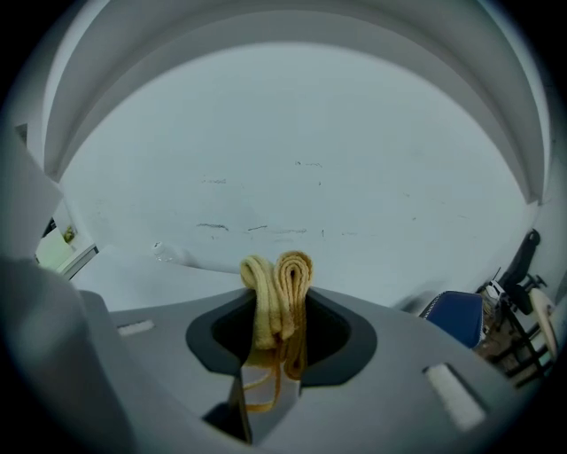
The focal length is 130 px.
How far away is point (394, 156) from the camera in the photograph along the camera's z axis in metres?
0.190

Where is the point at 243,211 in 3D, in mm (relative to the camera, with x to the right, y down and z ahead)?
(-81, -23, 257)

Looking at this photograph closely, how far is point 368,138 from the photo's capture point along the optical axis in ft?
0.601

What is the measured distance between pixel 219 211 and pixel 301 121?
0.227 m

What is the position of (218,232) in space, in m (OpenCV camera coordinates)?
(-0.148, 0.022, 0.282)

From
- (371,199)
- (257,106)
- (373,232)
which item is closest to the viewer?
(257,106)

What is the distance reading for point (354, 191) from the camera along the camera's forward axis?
0.226 metres

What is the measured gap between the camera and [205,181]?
233 millimetres

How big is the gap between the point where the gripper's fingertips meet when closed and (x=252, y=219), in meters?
0.177

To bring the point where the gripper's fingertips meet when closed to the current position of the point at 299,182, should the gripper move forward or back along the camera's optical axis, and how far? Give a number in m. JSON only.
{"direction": "forward", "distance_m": 0.120}

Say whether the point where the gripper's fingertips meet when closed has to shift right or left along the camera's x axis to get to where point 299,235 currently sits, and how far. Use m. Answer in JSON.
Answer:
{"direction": "right", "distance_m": 0.039}

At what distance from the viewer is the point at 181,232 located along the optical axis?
0.291 meters

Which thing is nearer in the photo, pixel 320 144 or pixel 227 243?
pixel 320 144

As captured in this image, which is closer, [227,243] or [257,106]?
[257,106]

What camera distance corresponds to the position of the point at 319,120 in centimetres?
17.9

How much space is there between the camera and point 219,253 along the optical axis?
1.014ft

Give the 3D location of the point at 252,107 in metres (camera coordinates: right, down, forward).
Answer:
(-0.052, -0.188, 0.175)

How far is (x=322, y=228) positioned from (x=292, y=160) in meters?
0.142

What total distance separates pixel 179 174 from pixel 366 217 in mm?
396

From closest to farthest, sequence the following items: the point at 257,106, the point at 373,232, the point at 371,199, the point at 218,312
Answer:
the point at 218,312 < the point at 257,106 < the point at 371,199 < the point at 373,232

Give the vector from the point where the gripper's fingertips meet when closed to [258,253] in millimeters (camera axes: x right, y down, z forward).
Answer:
(-52, 16, 193)

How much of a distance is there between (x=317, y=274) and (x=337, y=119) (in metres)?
0.330

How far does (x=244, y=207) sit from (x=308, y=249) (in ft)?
0.529

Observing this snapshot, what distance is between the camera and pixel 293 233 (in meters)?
0.271

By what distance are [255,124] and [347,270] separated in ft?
1.211

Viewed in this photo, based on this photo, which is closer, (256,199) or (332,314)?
(332,314)

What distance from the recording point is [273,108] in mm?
175
